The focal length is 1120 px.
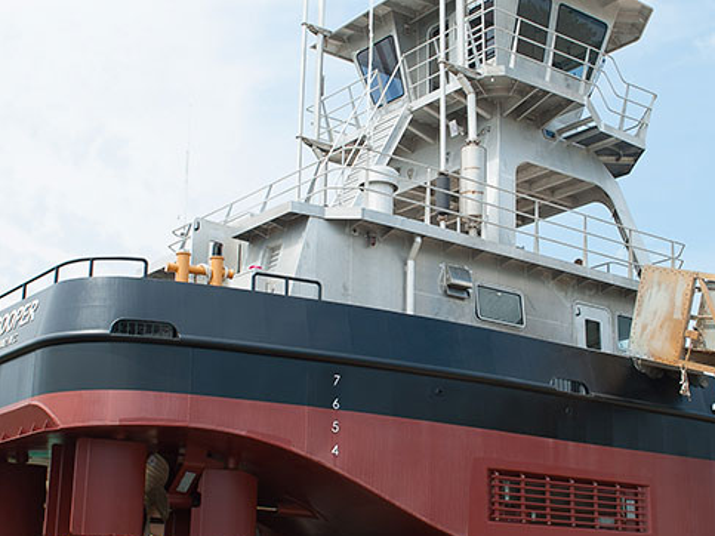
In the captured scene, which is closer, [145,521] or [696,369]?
[145,521]

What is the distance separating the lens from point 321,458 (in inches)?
498

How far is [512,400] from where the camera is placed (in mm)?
14404

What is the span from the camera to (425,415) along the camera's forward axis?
44.1 feet

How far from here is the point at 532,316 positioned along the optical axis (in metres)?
16.1

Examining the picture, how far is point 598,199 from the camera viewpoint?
20.2 m

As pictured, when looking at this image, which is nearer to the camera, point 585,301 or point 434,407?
point 434,407

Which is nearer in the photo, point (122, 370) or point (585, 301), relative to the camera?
point (122, 370)

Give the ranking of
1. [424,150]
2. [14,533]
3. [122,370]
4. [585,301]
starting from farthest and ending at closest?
[424,150]
[585,301]
[14,533]
[122,370]

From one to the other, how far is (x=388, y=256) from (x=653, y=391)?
15.6ft

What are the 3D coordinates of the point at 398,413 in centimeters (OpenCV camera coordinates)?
(49, 172, 1323)

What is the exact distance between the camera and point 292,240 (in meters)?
14.5

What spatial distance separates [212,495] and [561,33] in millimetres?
11363

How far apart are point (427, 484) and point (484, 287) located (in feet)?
11.1

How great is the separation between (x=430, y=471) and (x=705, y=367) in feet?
14.8

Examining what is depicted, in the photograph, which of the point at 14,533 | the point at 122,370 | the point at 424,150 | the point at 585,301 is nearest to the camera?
the point at 122,370

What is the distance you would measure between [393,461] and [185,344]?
2833 millimetres

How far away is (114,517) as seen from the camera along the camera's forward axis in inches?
475

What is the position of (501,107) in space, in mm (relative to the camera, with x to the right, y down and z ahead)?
(2440, -2725, 18798)

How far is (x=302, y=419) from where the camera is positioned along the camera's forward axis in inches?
496

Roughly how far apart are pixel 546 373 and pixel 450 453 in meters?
2.10

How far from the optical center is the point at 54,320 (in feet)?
41.0

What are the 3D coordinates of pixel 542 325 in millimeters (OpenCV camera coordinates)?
(2702, 829, 16238)
